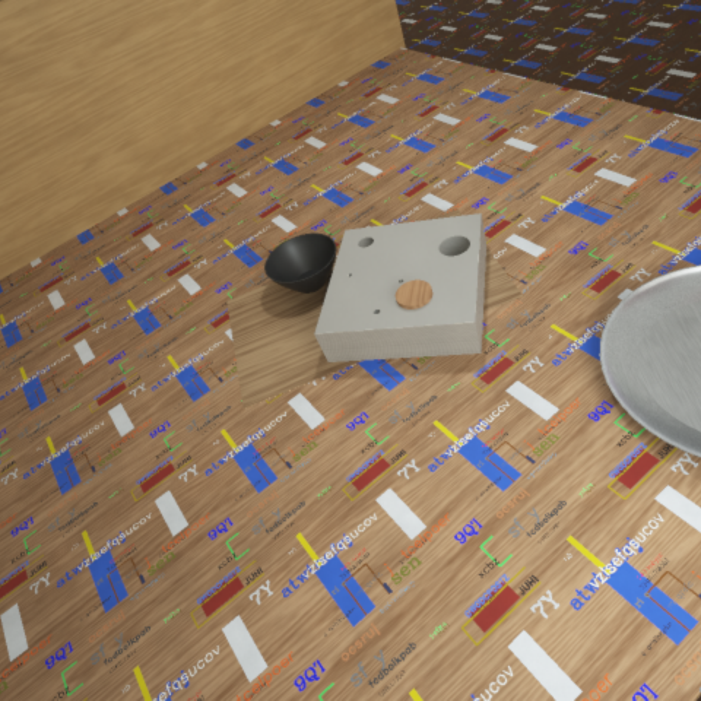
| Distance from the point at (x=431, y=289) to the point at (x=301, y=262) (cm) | 26 |
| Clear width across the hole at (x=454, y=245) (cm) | 4 |
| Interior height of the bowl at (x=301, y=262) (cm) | 4 |
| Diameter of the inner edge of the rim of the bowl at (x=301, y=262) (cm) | 10 |
